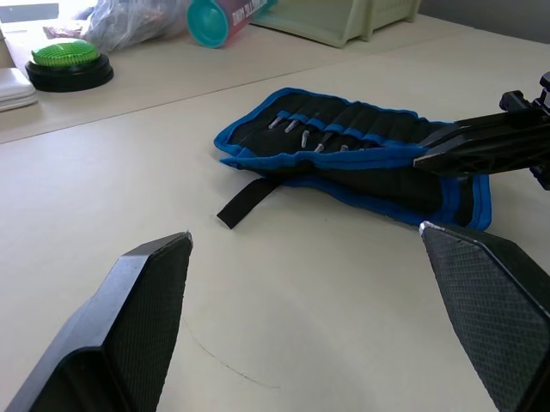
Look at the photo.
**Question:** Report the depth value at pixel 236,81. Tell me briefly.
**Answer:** It's about 15.6 inches away.

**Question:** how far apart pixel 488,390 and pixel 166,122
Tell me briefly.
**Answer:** The distance is about 12.3 inches.

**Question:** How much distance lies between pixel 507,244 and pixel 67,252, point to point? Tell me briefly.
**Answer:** They're about 8.3 inches apart.

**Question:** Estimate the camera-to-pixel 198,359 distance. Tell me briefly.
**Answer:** Maybe 6.0 inches.

